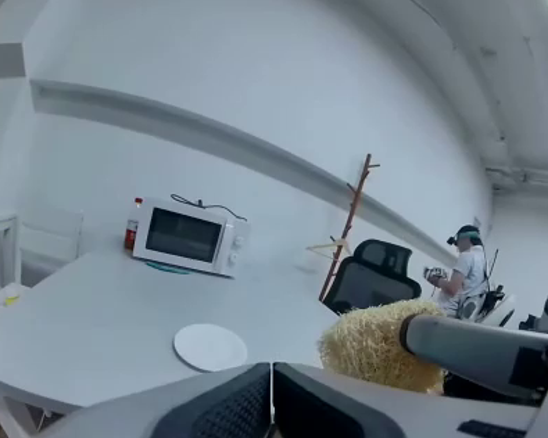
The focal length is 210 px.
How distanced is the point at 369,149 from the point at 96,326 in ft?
5.712

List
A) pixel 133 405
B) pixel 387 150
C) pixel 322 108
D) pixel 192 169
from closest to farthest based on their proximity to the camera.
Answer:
pixel 133 405
pixel 192 169
pixel 322 108
pixel 387 150

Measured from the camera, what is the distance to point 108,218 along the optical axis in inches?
39.83

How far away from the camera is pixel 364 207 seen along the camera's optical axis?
1658 millimetres

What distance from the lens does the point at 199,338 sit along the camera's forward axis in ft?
1.180

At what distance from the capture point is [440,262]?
225.0 centimetres

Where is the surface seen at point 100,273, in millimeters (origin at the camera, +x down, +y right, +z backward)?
(139, -508, -490)

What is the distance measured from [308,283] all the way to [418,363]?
150.5 centimetres

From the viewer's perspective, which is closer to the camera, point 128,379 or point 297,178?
point 128,379

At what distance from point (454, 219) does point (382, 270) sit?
6.420 feet

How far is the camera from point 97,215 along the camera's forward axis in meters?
0.986

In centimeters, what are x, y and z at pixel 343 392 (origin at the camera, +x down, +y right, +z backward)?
(6.7, 2.8, -6.2)

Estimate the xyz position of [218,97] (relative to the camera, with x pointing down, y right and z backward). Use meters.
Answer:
(-0.665, -0.291, -1.074)

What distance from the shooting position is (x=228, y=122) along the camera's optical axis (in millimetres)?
1106

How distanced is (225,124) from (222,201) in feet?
1.445

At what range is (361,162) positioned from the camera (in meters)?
1.462

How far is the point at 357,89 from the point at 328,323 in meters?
1.579

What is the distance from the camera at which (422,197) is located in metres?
1.781

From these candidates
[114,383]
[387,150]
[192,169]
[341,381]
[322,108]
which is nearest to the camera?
[341,381]

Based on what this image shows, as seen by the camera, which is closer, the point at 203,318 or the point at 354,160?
the point at 203,318

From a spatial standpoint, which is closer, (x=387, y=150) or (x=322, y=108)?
(x=322, y=108)

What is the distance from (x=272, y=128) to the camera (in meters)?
1.201

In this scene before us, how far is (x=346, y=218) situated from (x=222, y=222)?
1.105m
